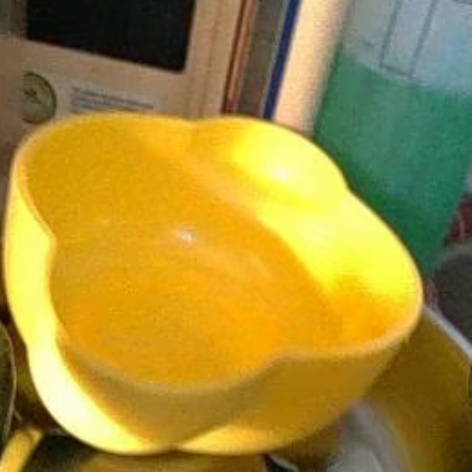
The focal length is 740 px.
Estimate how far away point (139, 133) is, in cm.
20.7
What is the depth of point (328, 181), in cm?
21.2
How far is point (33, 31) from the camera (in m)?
0.252
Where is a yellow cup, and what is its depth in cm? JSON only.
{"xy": [210, 297], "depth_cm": 21.1}
